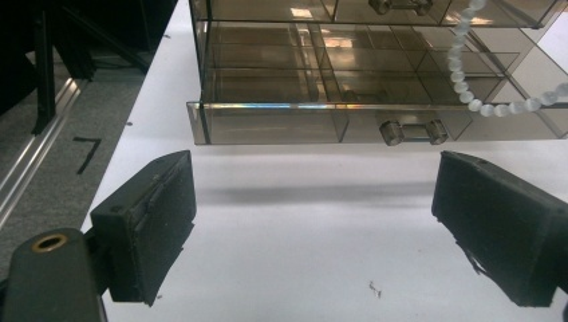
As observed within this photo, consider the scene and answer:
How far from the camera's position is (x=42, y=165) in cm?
100.3

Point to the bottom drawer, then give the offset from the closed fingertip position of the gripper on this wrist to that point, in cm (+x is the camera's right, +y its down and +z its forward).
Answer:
[268,121], offset (-1.8, -2.6, 3.4)

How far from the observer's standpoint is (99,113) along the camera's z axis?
1.206 metres

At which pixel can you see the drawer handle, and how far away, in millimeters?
[413,132], 153 millimeters

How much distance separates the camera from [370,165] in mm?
201

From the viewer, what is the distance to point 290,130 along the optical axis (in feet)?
0.502

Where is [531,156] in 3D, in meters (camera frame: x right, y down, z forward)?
(0.196, -0.003, 0.226)

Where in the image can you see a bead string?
[486, 110]

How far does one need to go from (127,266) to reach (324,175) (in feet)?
0.463

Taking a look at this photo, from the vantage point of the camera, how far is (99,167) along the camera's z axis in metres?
1.024

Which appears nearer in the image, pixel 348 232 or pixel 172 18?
pixel 348 232

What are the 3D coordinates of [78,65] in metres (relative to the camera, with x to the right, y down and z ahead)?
(-0.904, -0.421, 1.272)

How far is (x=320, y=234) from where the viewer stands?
0.532 feet

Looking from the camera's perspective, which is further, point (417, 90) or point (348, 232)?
point (417, 90)

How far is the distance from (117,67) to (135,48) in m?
0.194

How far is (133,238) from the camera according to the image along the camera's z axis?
64 millimetres

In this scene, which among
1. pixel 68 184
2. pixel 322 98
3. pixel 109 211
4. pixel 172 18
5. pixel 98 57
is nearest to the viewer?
pixel 109 211

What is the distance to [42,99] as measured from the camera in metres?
1.118

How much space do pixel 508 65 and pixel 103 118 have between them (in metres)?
1.329

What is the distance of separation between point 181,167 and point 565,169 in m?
0.279
